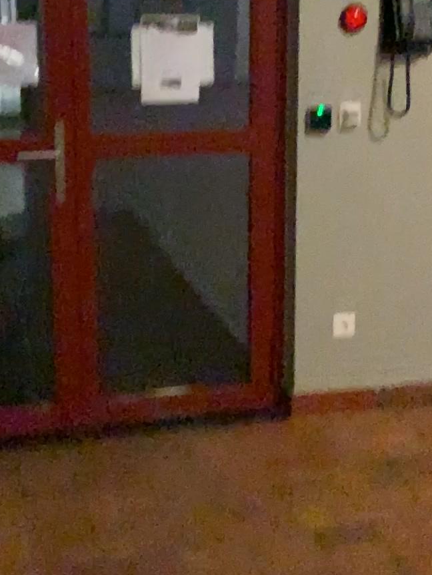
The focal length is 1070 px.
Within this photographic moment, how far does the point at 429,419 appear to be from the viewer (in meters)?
4.08

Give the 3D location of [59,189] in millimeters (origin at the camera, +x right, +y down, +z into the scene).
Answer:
(-553, -346, 3752)

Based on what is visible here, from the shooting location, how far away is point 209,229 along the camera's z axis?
16.3ft

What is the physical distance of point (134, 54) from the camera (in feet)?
12.2

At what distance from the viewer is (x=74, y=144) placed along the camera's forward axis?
3688 millimetres

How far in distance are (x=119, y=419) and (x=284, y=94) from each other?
4.42 ft

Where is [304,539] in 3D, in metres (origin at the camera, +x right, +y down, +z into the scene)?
(0.26, 0.74, 3.21)

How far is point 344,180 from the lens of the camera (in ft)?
12.7

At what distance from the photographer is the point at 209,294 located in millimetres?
5012

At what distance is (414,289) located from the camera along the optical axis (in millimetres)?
4080

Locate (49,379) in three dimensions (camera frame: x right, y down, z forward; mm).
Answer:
(-643, 353, 4156)

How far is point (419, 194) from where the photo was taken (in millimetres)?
3972

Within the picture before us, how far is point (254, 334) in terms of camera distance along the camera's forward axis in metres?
3.96
